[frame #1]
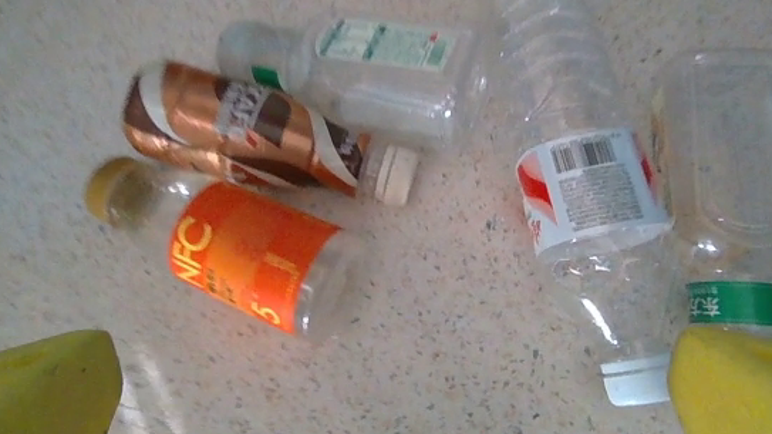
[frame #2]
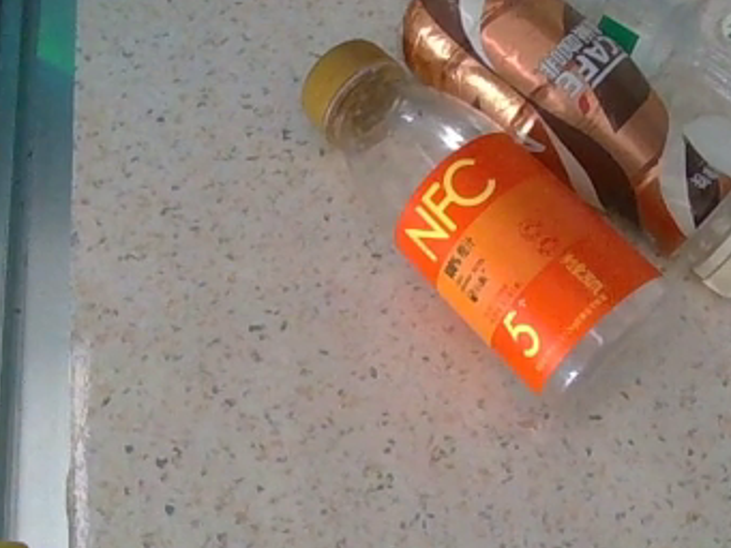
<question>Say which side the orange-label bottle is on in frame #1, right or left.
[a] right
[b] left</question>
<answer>[b] left</answer>
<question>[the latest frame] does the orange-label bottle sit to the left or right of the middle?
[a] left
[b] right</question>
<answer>[b] right</answer>
